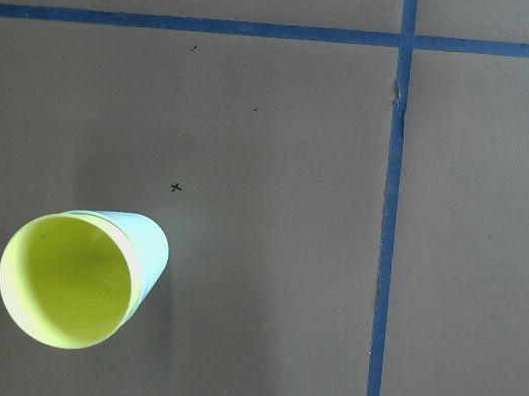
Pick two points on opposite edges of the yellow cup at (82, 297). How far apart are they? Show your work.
Real size: about 7.9 cm
Endpoints: (80, 348), (86, 210)
Apparent size = sqrt((86 - 80)^2 + (348 - 210)^2) = 138 px
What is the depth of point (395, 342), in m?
0.365
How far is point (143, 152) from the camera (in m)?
0.358
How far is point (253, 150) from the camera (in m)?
0.358
